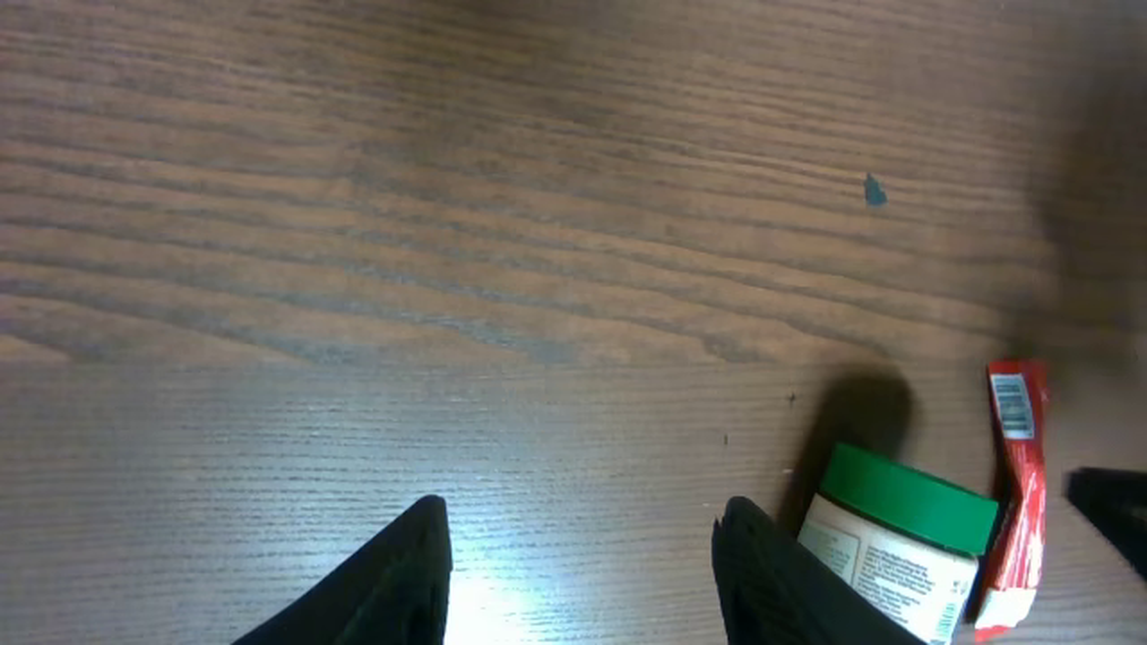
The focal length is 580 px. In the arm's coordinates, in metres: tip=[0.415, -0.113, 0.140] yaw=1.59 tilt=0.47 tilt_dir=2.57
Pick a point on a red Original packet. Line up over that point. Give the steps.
Red Original packet: pixel (1017, 377)
Spot straight below the gripper: (475, 379)
Gap right in the picture ≈ 0.282 m
Gap up in the picture ≈ -0.006 m
Picture right, in the arm's axes = (cos(yaw), sin(yaw)) = (cos(1.59), sin(1.59)) = (-0.019, 1.000)
Picture up, in the arm's axes = (-sin(yaw), cos(yaw)) = (-1.000, -0.019)
Move = gap right × picture right + gap up × picture up = 0.282 × (-0.019, 1.000) + (-0.006) × (-1.000, -0.019) = (0.001, 0.282) m
Goal = tip + move = (0.415, -0.113) + (0.001, 0.282) = (0.416, 0.169) m
Length of the move = √(0.001² + 0.282²) = 0.282 m
Lined up before the move (within 0.02 m)? 0.282 ≥ 0.02, so no
